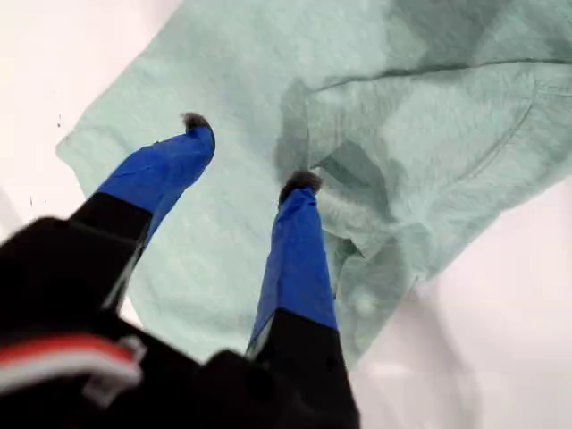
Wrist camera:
(1) What is the depth value of the spot at pixel (546, 409) (meters)? Round it. Leave out the unit.
Solution: 0.26
(2) What is the depth value of the spot at pixel (379, 379) (meters)? Round it. Leave out the unit.
Solution: 0.30
(3) What is the depth value of the spot at pixel (161, 67) (meters)? Round it. Leave out the unit.
Solution: 0.31
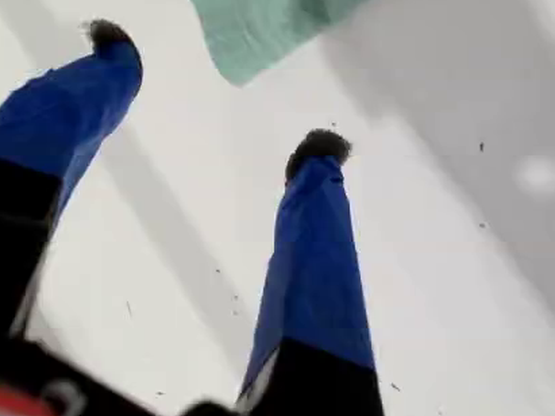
(4) What is the depth value of the spot at pixel (551, 168) (meters)? Round it. Leave out the unit.
Solution: 0.21
(5) What is the depth value of the spot at pixel (209, 253) (meters)? Round it. Leave out the unit.
Solution: 0.31
(6) What is the depth value of the spot at pixel (169, 128) (meters)? Round it. Leave out the unit.
Solution: 0.29
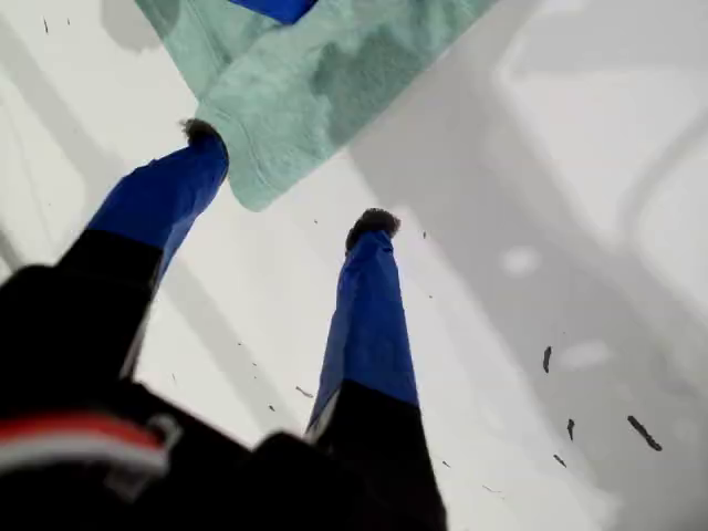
(7) What is the depth value of the spot at pixel (585, 312) (meters)? Round it. Leave out the unit.
Solution: 0.21
(8) What is the depth value of the spot at pixel (586, 337) (meters)? Round it. Leave out the unit.
Solution: 0.22
(9) What is the depth value of the spot at pixel (77, 155) (meters)? Round it. Leave out the unit.
Solution: 0.32
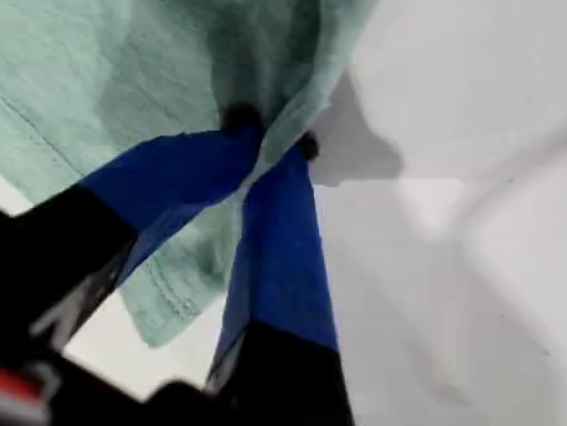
(10) What is the depth value of the spot at pixel (456, 78) (meters)? Round it. Leave out the unit.
Solution: 0.13
(11) What is the depth value of the spot at pixel (486, 422) (meters)? Round it. Leave out the unit.
Solution: 0.20
(12) What is the depth value of the spot at pixel (398, 265) (meters)? Round it. Leave out the unit.
Solution: 0.17
